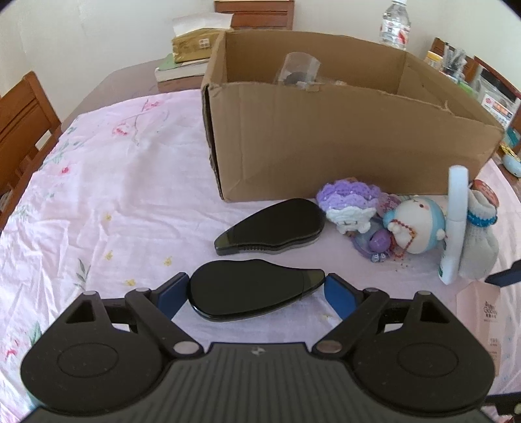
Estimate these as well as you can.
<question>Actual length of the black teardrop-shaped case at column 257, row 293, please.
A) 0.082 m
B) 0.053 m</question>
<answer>A</answer>
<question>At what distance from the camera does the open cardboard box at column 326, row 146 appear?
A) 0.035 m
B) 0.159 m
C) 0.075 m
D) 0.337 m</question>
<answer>B</answer>
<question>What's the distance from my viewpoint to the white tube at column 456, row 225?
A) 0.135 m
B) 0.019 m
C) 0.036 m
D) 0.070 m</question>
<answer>A</answer>
